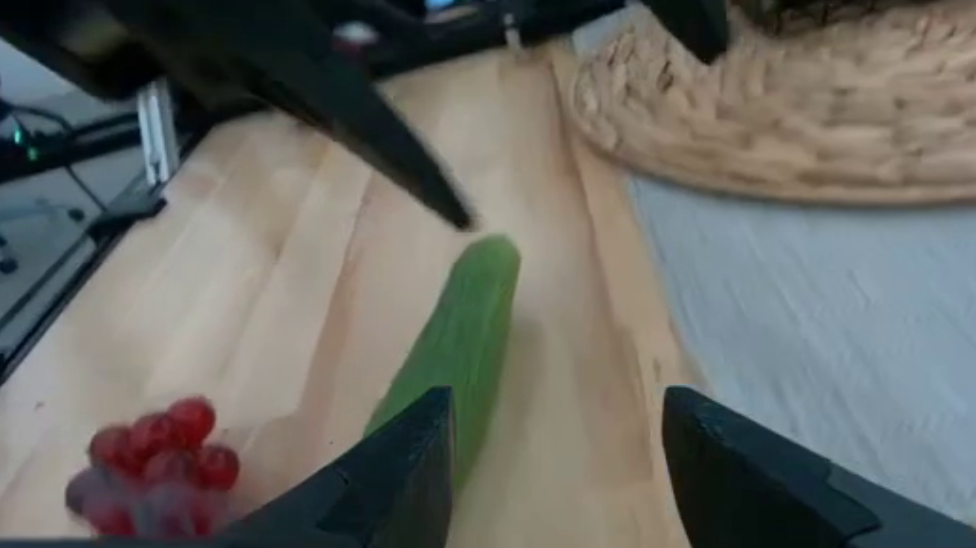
L/R of the red fruit @ <193, 414> w.r.t. gripper:
Left
L/R of the cucumber @ <458, 354> w.r.t. gripper:
Left
tool-frame up/down offset to the red fruit @ <193, 414>:
6.3 cm down
fingertip plane to the cucumber @ <458, 354>:
10.2 cm
